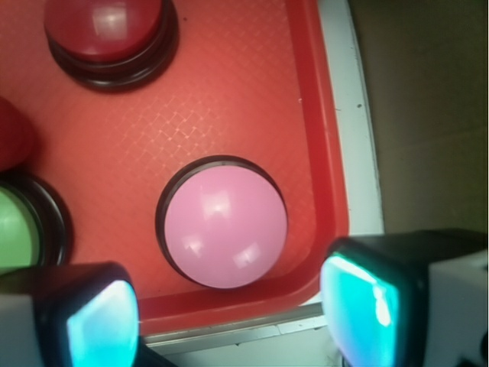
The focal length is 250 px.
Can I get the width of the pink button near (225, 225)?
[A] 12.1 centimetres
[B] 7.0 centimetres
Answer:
B
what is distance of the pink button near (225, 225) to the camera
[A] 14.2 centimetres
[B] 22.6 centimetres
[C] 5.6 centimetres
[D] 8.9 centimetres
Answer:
A
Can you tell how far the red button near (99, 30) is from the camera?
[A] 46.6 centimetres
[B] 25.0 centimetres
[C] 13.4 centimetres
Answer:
C
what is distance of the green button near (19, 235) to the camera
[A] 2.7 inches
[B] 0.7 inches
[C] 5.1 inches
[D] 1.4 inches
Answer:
C
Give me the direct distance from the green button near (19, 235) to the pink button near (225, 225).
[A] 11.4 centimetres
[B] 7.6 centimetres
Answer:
A
